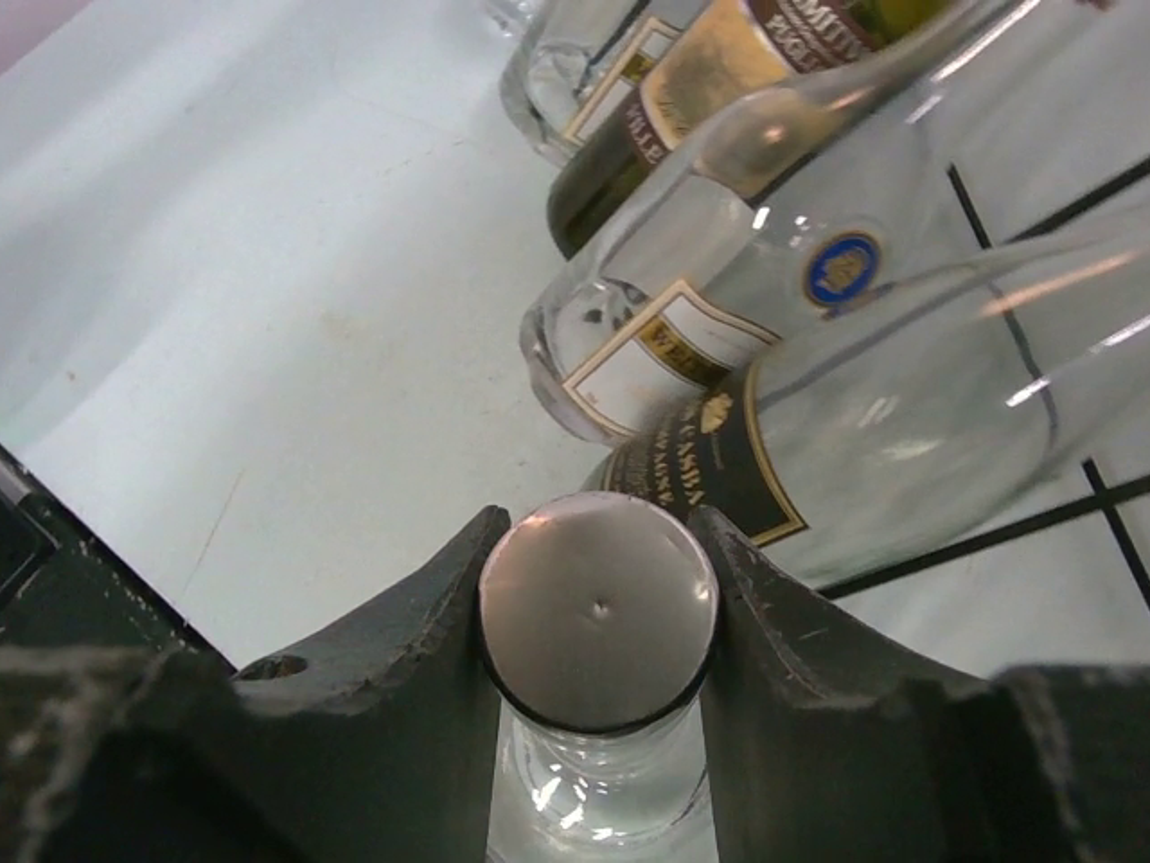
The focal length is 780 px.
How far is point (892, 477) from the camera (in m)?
0.223
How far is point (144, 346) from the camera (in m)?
0.451
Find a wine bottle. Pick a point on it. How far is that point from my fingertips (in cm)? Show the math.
Where the fingertips would meet: pixel (597, 525), depth ≈ 14.9 cm
Wine bottle: pixel (920, 405), depth ≈ 21.5 cm
Ahead = object depth - fingertip depth = 21.5 - 14.9 = 6.6 cm
Right of the fingertips ≈ 9.0 cm
Down from the fingertips ≈ -2.5 cm
Straight-line distance = √(ahead² + right² + down²) = √(6.6² + 9.0² + (-2.5)²) = 11.4 cm
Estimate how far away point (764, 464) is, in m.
0.234
